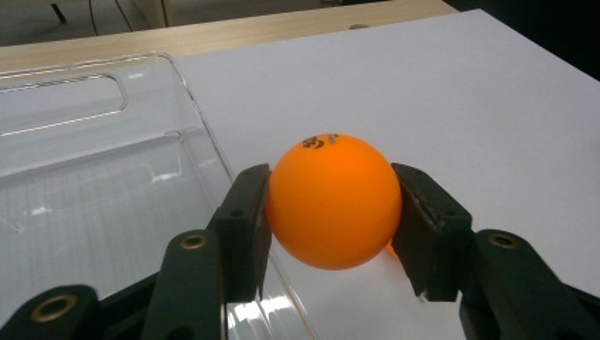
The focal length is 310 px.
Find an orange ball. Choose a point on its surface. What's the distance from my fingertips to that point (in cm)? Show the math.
Where the fingertips would meet: pixel (326, 190), depth: about 11.4 cm
Orange ball: pixel (334, 203), depth: about 6.7 cm
Forward = object depth - fingertip depth = 6.7 - 11.4 = -4.7 cm
Right of the fingertips: about -0.2 cm
Down from the fingertips: about 0.0 cm
Straight-line distance = sqrt(forward^2 + right^2 + down^2) = sqrt((-4.7)^2 + (-0.2)^2 + 0.0^2) = 4.7 cm
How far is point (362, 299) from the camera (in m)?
0.21
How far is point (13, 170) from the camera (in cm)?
22.3
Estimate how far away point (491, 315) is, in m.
0.06
